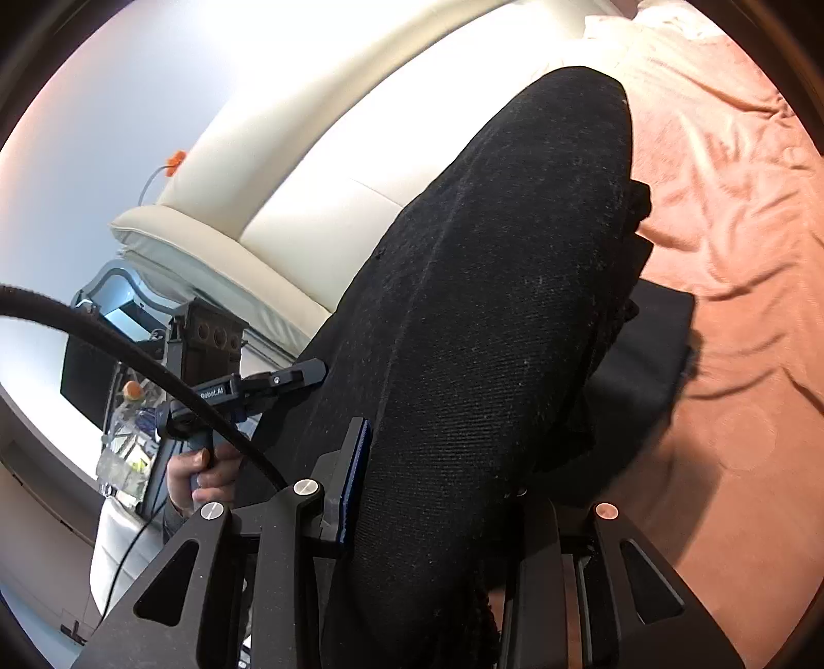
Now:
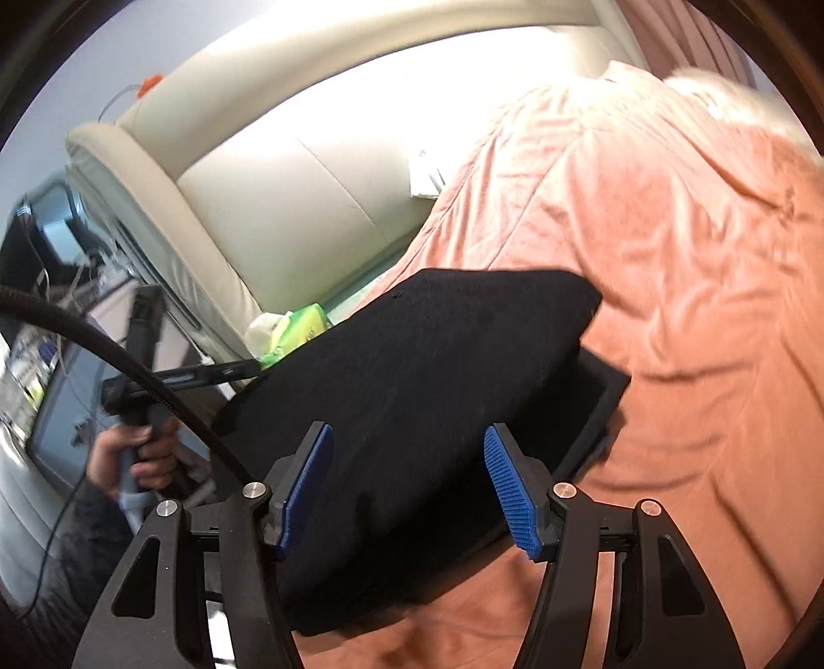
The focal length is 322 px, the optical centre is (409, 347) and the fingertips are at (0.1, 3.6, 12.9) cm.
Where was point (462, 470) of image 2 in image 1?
[543, 417]
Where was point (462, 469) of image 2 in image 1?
[542, 417]
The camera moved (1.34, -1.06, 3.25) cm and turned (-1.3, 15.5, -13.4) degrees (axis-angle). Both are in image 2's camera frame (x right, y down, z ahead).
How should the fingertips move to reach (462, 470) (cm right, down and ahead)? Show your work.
In image 1: (543, 417)
Lens distortion: small
With the camera's turn undone = (543, 417) rotated by (1.3, -15.5, 13.4) degrees = (432, 423)
Shift in y = 423 - 470 = -47 px
Pixels from centre = 423 - 347 = 76 px
Depth = (focal length * move down - pixels from centre * move ahead) / shift = (322 * (-1.06) - 76 * 3.25) / (-47) = (-341.32 - 247) / (-47) = -588.32 / (-47) = 12.5 cm
Right of the camera ≈ 2.2 cm
Down from the camera ≈ 5.1 cm
From the fingertips = (right, down, depth) - fingertips = (2.2, 5.1, 12.5) - (0.1, 3.6, 12.9) = (2.1, 1.5, -0.4) cm
Between the fingers? maybe
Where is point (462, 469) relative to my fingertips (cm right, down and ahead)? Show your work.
In image 1: (542, 417)
Lens distortion: too large to triangulate
Depth ≈ 12.3 cm
Right of the camera ≈ 2.1 cm
Down from the camera ≈ 5.0 cm
From the fingertips = (right, down, depth) - fingertips = (2.1, 5.0, 12.3) - (0.1, 3.6, 12.9) = (2.0, 1.4, -0.6) cm
Between the fingers? maybe
